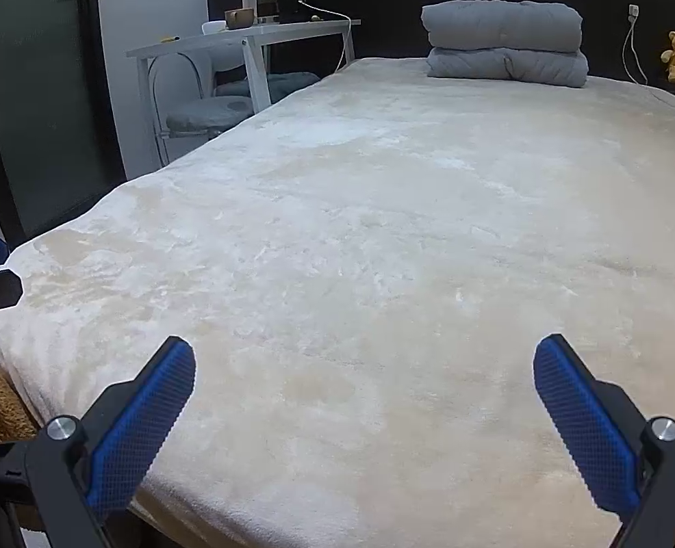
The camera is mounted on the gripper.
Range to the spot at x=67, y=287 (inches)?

16.0 in

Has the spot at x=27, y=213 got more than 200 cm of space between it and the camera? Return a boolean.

False

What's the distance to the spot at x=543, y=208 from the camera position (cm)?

47.3 cm

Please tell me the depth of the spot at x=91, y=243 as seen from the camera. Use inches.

19.2 in

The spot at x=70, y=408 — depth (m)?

0.288 m

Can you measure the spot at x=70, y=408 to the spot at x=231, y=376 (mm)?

148 mm

